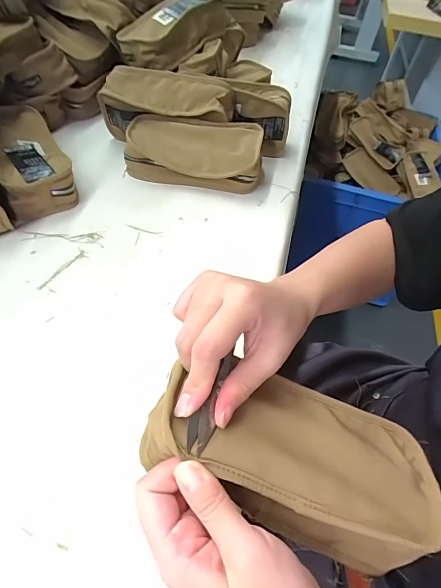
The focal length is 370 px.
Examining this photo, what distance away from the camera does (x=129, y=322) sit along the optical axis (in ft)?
1.234

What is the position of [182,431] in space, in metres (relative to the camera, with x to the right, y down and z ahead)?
(-0.022, 0.078, 0.209)

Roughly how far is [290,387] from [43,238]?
34.0 centimetres

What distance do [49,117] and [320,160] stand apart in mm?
795

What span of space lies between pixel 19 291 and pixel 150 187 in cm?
22.6

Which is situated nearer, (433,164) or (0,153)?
(0,153)

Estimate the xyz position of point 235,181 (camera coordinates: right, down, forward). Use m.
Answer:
(0.021, -0.153, 0.503)

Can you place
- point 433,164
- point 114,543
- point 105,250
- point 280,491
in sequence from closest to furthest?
point 280,491, point 114,543, point 105,250, point 433,164

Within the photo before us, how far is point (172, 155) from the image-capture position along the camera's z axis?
50.8 cm

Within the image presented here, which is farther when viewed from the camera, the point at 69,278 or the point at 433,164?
the point at 433,164

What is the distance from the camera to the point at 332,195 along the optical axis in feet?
3.499

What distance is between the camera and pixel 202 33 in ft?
1.944

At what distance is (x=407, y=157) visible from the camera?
3.521 ft

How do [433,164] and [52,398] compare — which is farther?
[433,164]

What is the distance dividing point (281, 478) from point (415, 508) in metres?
0.092

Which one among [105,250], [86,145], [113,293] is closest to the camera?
[113,293]

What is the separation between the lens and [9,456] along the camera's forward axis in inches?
11.54

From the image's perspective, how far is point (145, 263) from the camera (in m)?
0.430

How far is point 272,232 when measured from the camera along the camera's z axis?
477 millimetres

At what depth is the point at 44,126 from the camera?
1.739ft

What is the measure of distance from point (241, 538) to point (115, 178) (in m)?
0.486

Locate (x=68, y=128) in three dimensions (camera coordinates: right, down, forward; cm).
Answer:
(-25.3, -27.6, 61.6)

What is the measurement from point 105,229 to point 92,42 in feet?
1.260
